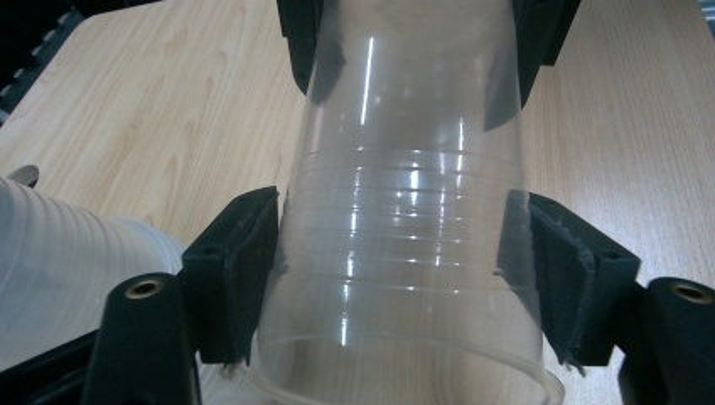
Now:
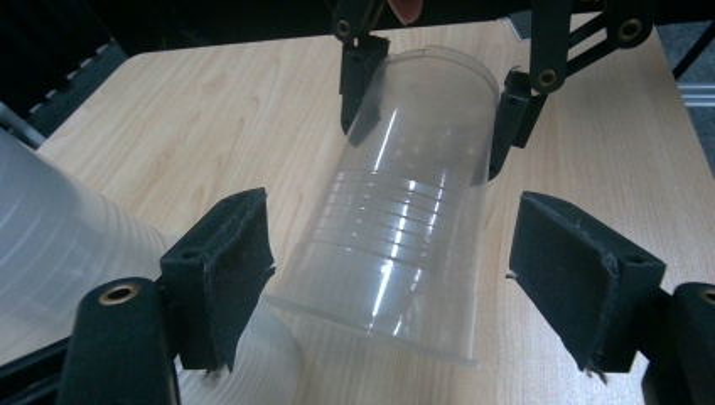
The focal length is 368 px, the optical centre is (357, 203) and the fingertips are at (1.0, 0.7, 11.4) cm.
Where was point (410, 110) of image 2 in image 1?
[386, 40]
